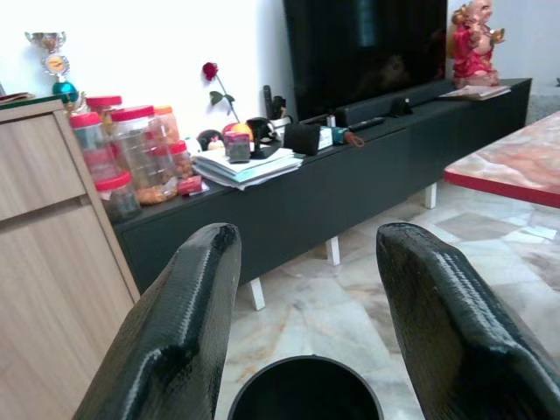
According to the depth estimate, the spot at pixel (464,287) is 6.4 centimetres from the camera.
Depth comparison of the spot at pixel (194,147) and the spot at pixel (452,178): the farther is the spot at pixel (194,147).
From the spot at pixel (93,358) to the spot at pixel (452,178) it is 78.2 centimetres.
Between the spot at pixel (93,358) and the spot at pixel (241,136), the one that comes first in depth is the spot at pixel (93,358).
